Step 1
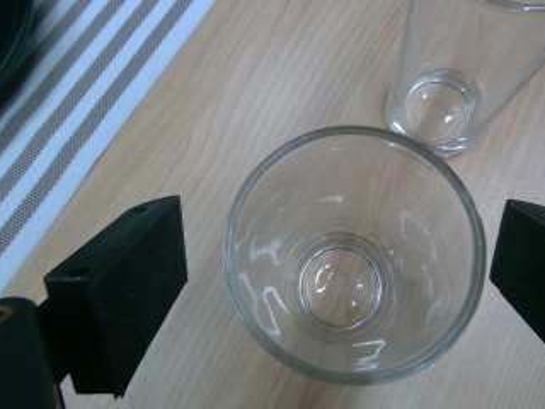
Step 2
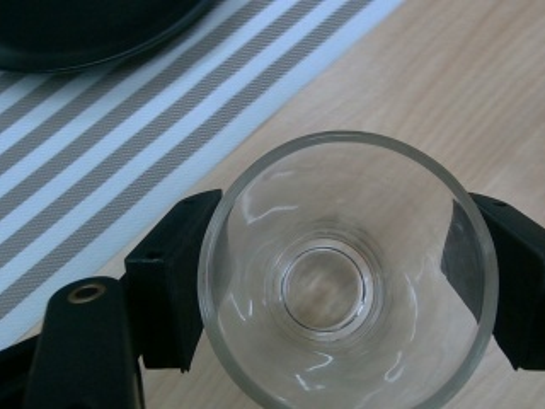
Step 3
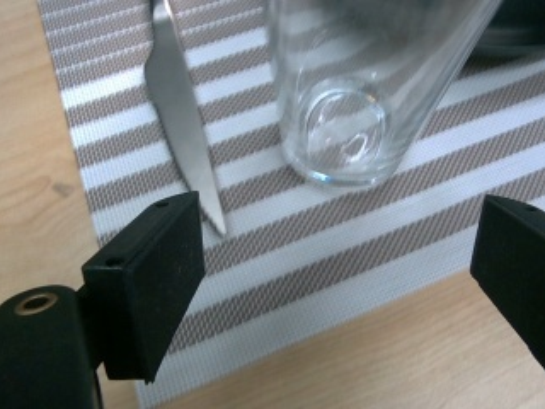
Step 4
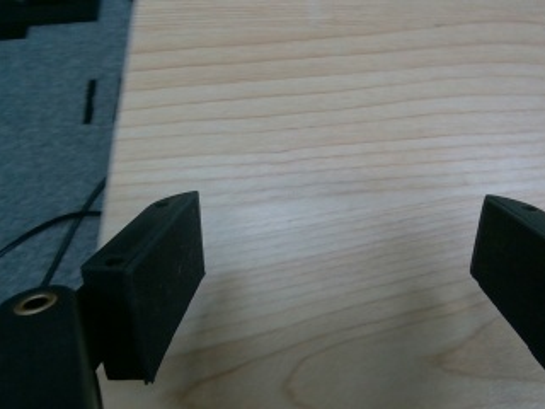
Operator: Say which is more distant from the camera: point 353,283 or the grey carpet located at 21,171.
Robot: grey carpet located at 21,171
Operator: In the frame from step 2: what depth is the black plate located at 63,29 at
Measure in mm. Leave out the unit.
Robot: 237
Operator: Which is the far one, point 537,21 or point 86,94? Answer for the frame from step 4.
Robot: point 86,94
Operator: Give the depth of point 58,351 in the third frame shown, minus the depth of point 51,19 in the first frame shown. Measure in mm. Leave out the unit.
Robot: -217
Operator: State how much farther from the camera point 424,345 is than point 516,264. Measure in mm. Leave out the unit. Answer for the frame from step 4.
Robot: 26
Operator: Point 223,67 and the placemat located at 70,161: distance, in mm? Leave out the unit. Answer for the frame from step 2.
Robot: 106
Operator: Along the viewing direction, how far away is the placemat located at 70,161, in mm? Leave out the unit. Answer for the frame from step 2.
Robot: 225
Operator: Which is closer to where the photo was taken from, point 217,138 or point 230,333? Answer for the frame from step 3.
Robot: point 230,333
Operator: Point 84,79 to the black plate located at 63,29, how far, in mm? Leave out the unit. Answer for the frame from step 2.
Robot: 33
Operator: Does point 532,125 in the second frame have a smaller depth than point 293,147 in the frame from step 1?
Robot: No
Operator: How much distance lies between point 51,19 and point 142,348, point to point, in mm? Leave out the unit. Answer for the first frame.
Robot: 281
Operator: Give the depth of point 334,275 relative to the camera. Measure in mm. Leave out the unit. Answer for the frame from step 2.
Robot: 172
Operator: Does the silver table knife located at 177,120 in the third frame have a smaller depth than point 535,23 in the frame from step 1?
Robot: No
